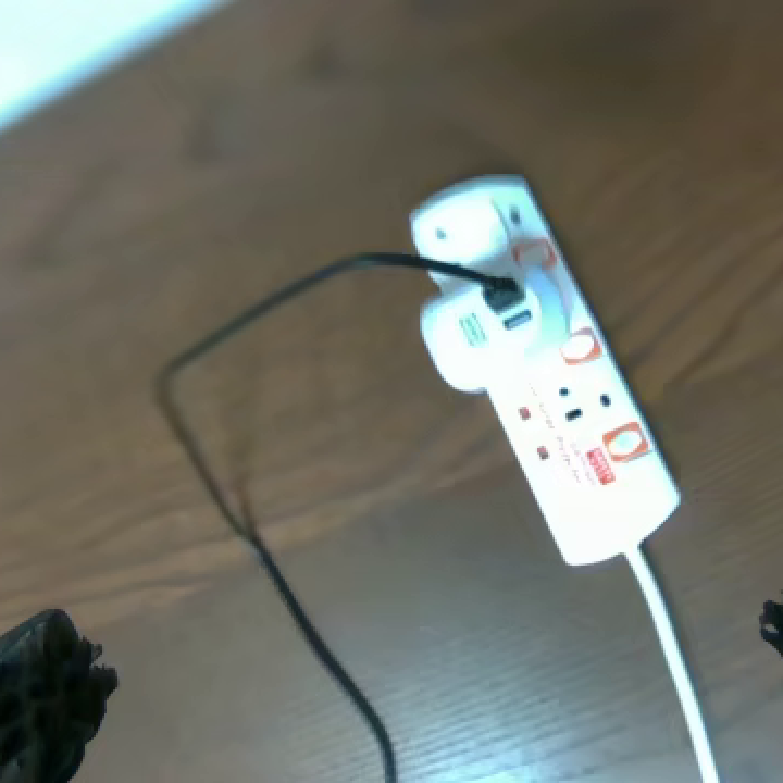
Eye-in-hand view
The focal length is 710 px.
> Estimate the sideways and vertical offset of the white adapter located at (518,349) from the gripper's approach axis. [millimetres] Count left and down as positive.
[-49, 53]
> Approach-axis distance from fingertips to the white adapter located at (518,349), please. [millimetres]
245
